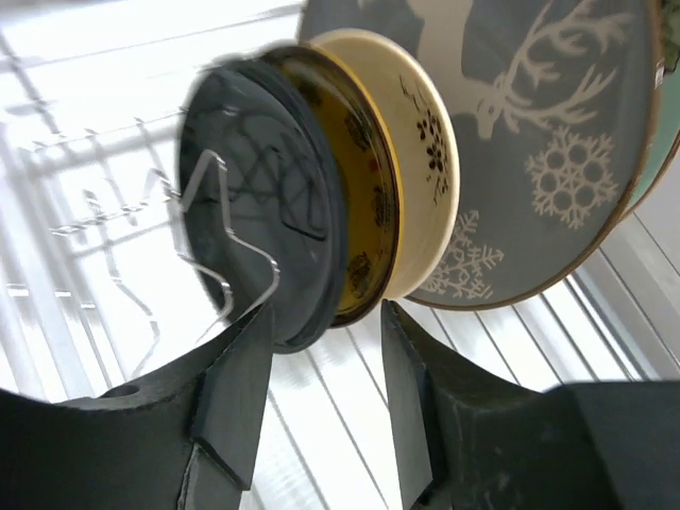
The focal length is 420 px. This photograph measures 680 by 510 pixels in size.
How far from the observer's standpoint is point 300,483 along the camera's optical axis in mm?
247

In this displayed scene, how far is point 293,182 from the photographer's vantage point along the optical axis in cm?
17.8

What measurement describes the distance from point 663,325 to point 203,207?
0.384m

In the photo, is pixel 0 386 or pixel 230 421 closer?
pixel 230 421

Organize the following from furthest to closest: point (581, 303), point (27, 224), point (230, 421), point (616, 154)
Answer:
point (581, 303) → point (27, 224) → point (616, 154) → point (230, 421)

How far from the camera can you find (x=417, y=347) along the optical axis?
0.099m

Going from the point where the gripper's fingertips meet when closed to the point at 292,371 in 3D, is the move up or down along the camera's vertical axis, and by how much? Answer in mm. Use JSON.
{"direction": "down", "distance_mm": 54}

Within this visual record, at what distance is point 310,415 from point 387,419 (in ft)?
0.165

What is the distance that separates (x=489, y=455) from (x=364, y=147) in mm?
152

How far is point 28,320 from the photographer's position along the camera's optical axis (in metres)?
0.245

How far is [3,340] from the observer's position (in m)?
0.238

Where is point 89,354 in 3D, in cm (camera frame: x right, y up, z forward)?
(-14.9, -5.7, 24.6)

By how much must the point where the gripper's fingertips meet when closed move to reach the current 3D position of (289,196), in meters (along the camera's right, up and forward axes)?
(-0.018, 0.046, 0.034)

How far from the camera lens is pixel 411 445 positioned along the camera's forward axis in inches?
3.58

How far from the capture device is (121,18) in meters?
0.341

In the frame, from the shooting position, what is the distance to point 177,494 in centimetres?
6.9

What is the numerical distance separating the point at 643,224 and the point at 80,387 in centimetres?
42.7

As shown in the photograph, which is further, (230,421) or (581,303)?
(581,303)

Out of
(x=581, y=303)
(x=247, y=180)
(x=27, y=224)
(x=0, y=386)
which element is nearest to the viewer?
(x=247, y=180)

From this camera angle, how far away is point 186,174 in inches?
8.94

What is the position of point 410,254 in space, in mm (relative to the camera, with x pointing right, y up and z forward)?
(34, 2, 207)

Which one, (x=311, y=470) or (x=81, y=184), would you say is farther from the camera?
(x=81, y=184)

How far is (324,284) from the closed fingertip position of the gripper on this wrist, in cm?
3.0

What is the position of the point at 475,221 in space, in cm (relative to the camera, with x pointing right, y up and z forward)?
(7.0, 1.9, 22.1)

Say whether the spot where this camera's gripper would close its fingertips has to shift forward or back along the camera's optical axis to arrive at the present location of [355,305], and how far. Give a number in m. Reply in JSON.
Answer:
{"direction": "forward", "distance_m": 0.060}

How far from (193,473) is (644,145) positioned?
0.574ft
